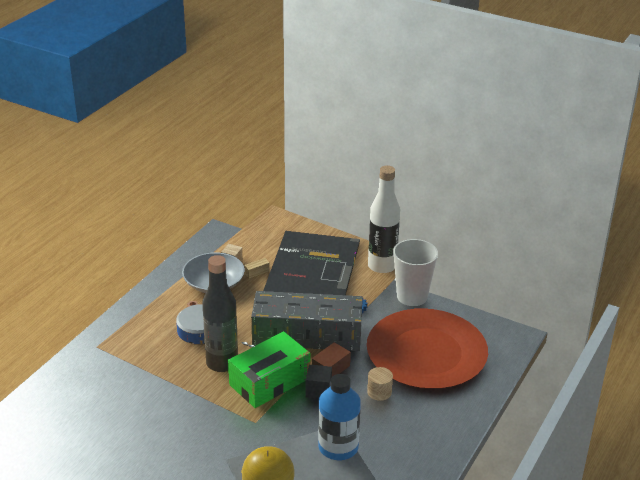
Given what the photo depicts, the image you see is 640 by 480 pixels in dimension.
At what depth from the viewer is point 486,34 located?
2.203 metres

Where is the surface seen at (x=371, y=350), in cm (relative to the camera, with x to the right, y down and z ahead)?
(9.6, 20.5, 201.9)

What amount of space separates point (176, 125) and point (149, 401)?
269.3 cm

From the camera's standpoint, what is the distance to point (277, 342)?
195.9 centimetres

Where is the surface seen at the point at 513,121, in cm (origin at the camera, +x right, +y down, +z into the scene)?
(40.5, -24.8, 227.4)

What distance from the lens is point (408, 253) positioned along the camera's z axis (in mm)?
2157

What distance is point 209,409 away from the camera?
190.6cm

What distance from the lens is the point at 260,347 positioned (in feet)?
6.390

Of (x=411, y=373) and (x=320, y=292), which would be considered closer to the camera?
(x=411, y=373)

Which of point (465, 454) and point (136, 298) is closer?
point (465, 454)

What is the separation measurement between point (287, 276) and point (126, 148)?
89.81 inches

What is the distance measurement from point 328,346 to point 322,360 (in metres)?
0.040

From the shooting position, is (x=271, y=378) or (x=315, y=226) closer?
(x=271, y=378)

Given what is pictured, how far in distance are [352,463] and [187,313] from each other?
1.737 ft

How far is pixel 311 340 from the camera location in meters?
2.028

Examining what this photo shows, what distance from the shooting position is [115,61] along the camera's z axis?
4.591 m

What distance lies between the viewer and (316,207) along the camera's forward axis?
2673 millimetres
